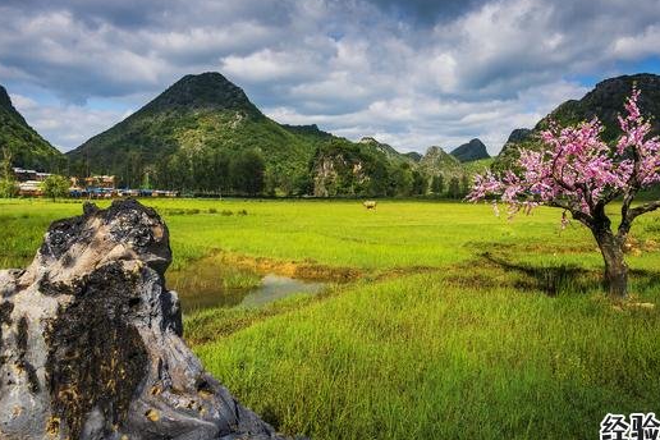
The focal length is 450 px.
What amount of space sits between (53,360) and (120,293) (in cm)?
61

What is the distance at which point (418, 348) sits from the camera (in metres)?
8.37

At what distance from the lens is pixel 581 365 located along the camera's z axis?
7.12 m

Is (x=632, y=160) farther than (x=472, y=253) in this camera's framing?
No

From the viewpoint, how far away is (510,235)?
98.0 ft

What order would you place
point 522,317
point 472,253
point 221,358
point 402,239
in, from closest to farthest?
point 221,358
point 522,317
point 472,253
point 402,239

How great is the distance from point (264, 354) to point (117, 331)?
5.39 metres

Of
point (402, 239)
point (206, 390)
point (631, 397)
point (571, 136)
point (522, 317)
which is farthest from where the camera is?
point (402, 239)

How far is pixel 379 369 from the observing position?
7442 mm

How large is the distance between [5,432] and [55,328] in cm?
74

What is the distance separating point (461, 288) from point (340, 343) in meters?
6.69

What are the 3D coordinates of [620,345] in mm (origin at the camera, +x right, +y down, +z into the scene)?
(5159, 2234, 7816)

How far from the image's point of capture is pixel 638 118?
11735 millimetres

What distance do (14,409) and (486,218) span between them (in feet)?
161

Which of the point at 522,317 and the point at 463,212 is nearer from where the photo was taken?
the point at 522,317

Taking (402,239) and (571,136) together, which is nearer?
(571,136)

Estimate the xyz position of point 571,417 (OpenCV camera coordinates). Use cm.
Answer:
(294, 241, 545)

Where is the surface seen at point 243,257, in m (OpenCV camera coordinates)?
(-4.51, 1.98, 24.33)

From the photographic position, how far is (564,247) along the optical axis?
25.4 m

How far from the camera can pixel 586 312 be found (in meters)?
10.5

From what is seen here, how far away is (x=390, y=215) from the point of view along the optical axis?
5358cm

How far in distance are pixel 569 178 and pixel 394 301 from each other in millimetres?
6376

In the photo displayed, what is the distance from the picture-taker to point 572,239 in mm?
27238
